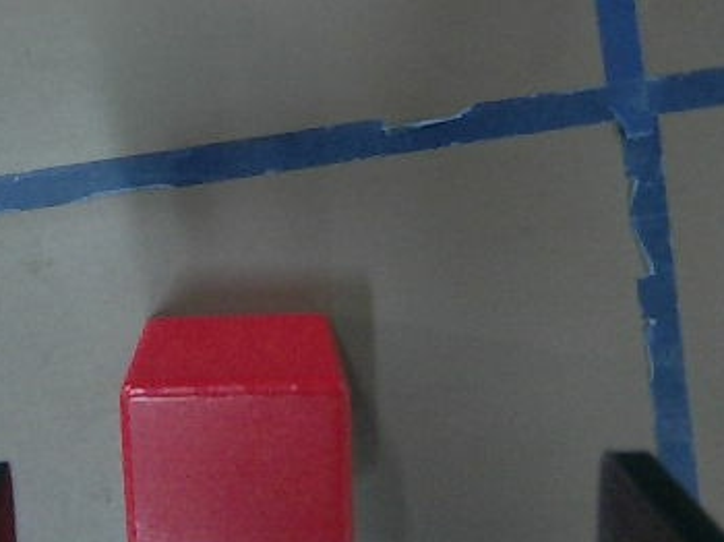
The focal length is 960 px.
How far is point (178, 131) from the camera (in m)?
0.246
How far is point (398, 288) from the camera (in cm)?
24.8
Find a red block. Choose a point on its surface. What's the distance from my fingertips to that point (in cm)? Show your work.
Where the fingertips would meet: at (299, 478), depth ≈ 16.0 cm
Red block: at (234, 400), depth ≈ 20.3 cm
Forward = object depth − fingertip depth = 20.3 − 16.0 = 4.3 cm
Right of the fingertips ≈ -1.0 cm
Down from the fingertips ≈ -0.1 cm
Straight-line distance = √(forward² + right² + down²) = √(4.3² + (-1.0)² + (-0.1)²) = 4.4 cm
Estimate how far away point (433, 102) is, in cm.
24.3
